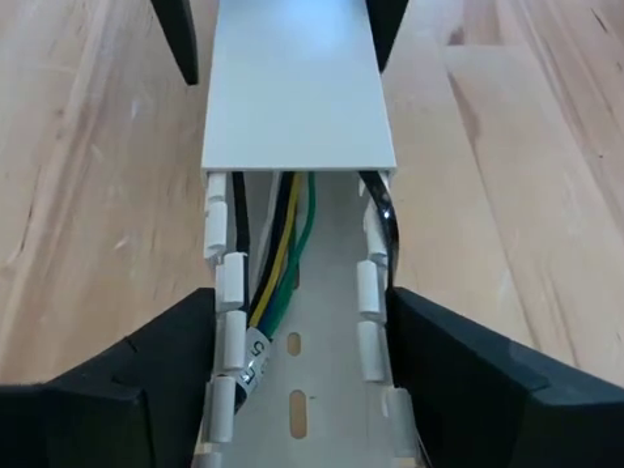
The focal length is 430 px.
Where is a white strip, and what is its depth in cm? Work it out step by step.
Location: (223, 408)
Endpoints: (220, 442), (224, 376)
Apparent span = √((224 − 220)² + (442 − 376)²) = 66 px
Actual span ≈ 1.3 cm
Distance = focal length × actual span ÷ apparent span = 430 × 1.3 ÷ 66 = 8.5 cm
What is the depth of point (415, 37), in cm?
21.0
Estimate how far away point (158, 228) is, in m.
0.16
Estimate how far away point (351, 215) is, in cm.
15.3
